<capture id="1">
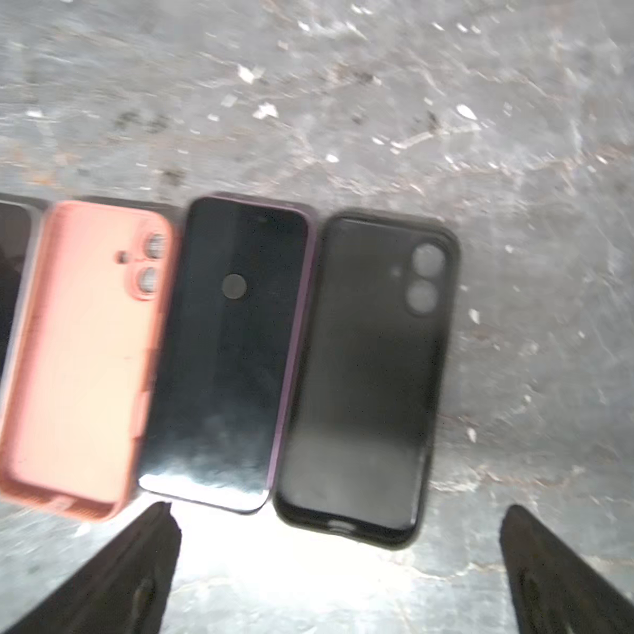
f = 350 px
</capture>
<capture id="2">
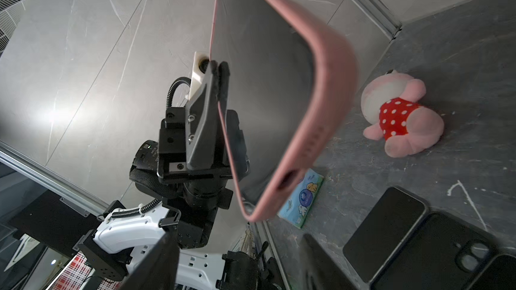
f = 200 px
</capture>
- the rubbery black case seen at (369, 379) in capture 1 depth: 18.5 centimetres.
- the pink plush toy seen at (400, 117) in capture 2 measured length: 16.0 centimetres.
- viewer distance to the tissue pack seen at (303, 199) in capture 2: 50.2 centimetres.
